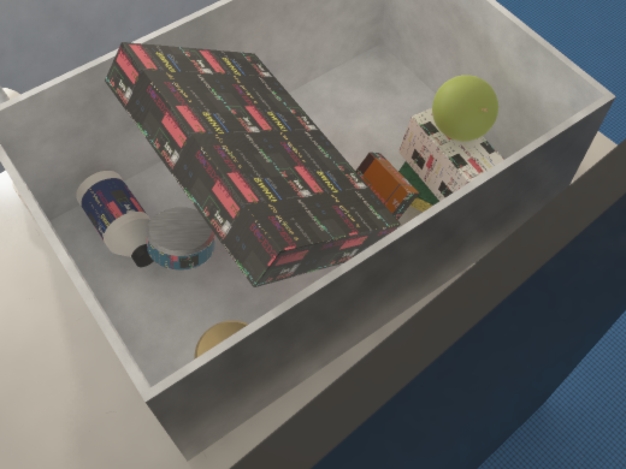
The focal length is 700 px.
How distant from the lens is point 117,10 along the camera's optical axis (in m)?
1.377

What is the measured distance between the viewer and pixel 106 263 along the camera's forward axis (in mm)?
929

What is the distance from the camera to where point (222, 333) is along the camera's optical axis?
2.750 feet

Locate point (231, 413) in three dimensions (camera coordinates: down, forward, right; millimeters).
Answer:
(197, 770, -89)

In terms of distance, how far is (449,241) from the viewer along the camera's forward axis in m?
0.797

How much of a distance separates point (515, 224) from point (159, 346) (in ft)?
1.586

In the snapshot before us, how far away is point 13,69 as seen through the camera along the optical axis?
1311 mm

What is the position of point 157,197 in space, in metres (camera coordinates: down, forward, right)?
(-0.052, 0.983, -0.219)

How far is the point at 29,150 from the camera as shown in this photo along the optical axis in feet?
2.797

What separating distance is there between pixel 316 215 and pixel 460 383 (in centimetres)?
34.0

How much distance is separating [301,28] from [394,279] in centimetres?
41.8

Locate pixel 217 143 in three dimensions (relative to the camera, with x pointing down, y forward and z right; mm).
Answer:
(-91, 703, -96)

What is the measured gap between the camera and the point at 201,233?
2.853 feet

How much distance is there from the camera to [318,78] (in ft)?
3.593

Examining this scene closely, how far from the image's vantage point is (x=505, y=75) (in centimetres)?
91.3
